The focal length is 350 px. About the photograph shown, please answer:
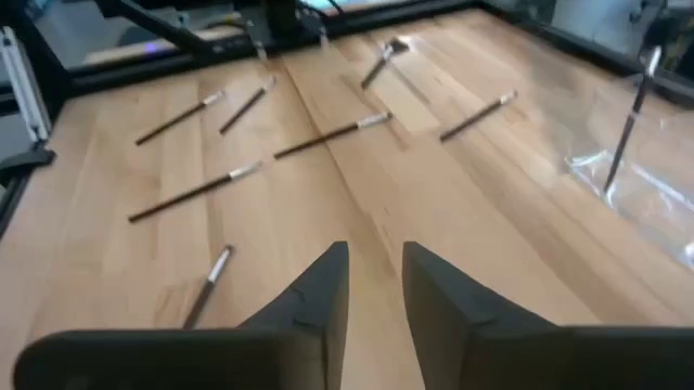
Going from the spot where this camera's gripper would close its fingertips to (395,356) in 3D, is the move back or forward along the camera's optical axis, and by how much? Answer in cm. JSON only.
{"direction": "forward", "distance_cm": 12.4}

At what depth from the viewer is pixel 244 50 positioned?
57.4 centimetres

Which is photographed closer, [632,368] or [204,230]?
[632,368]

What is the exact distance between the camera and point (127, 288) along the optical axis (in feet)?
0.943

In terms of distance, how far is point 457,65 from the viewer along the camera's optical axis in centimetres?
50.6

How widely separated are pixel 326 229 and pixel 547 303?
0.588ft

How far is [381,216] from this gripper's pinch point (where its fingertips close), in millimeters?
212

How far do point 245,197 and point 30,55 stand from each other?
1.329ft

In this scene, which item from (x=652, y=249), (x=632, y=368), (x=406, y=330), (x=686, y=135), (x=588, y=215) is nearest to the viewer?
(x=632, y=368)

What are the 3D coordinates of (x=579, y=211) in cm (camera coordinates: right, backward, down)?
(20.5, -30.5, 1.2)

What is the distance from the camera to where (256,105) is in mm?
473

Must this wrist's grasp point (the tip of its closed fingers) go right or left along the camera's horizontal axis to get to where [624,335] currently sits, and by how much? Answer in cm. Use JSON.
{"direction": "right", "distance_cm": 1.9}

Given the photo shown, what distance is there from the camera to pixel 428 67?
510 mm

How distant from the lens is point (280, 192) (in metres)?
0.352

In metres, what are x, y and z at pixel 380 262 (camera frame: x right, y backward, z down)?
(0.029, -0.285, 0.052)

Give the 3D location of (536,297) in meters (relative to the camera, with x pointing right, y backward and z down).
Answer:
(0.139, -0.254, 0.072)

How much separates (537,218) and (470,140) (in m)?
0.119

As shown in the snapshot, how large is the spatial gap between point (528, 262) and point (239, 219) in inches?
9.88

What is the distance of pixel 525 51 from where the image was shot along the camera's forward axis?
521 mm

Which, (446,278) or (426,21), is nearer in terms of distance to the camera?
(446,278)

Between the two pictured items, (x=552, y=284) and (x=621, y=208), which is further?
(x=621, y=208)

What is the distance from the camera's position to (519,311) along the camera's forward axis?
0.216 ft

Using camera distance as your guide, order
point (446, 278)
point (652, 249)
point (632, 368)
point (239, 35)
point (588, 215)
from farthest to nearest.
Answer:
point (239, 35) > point (588, 215) > point (652, 249) > point (446, 278) > point (632, 368)

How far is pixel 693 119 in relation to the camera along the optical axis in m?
0.379

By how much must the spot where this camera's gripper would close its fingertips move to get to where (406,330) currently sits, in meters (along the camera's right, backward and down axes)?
(0.032, -0.135, 0.074)

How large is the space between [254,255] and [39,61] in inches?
18.21

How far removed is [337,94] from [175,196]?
24.4 centimetres
